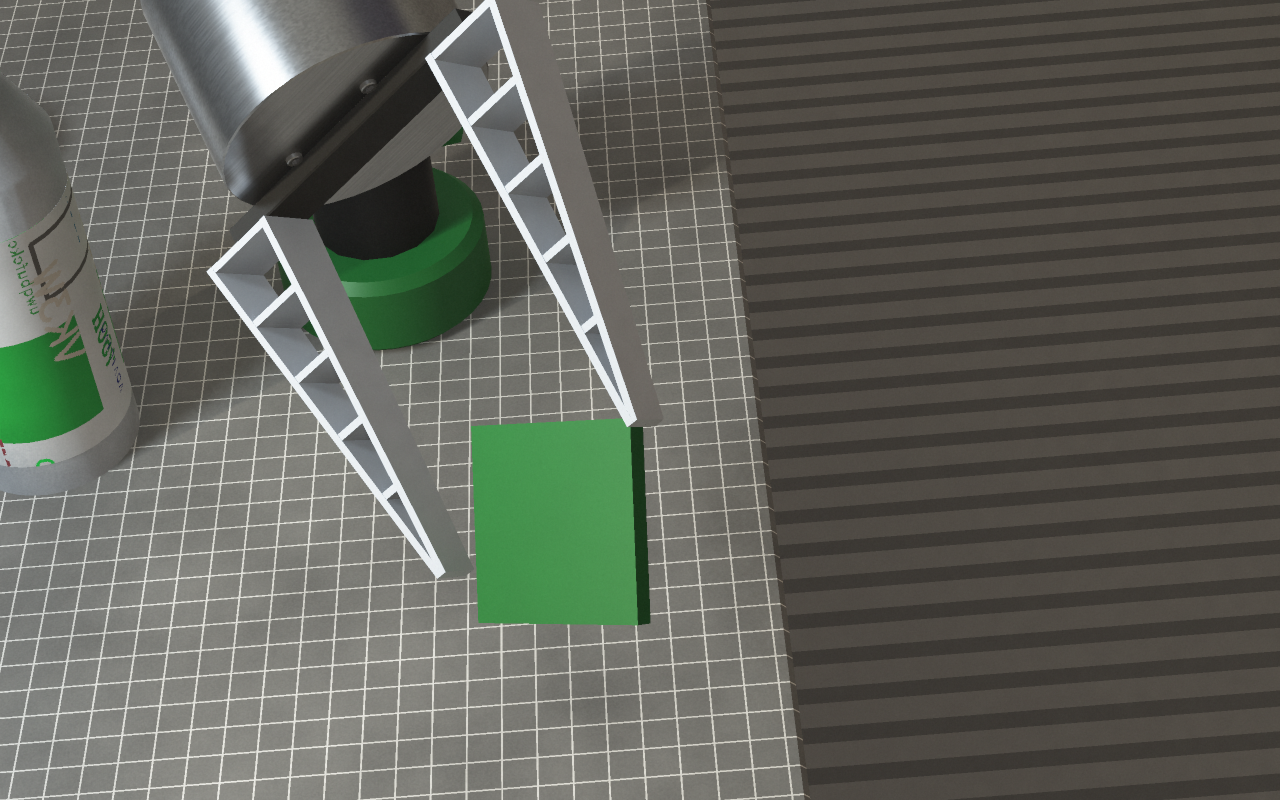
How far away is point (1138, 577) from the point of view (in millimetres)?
1849

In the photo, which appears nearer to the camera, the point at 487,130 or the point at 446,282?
the point at 487,130

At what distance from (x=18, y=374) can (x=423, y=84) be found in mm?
249

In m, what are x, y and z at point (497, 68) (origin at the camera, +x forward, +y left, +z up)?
(1.034, 0.064, 0.149)

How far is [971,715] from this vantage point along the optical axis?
175.8cm

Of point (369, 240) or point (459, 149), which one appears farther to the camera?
point (459, 149)

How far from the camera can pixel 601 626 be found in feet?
2.58

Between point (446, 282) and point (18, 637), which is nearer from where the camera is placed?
point (18, 637)

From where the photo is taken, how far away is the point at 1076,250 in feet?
7.05

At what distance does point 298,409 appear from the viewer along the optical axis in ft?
2.88

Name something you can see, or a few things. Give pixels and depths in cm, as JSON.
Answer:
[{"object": "tile", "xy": [561, 523], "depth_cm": 60.8}]

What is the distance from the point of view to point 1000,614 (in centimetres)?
183.0

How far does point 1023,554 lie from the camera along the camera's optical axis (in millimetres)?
1875

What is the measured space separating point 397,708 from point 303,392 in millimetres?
154

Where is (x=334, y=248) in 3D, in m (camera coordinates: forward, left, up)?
(0.888, 0.118, 0.059)

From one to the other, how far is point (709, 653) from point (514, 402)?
14.7cm

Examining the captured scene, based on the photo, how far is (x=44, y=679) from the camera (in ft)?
2.58

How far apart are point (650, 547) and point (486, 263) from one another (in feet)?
0.52
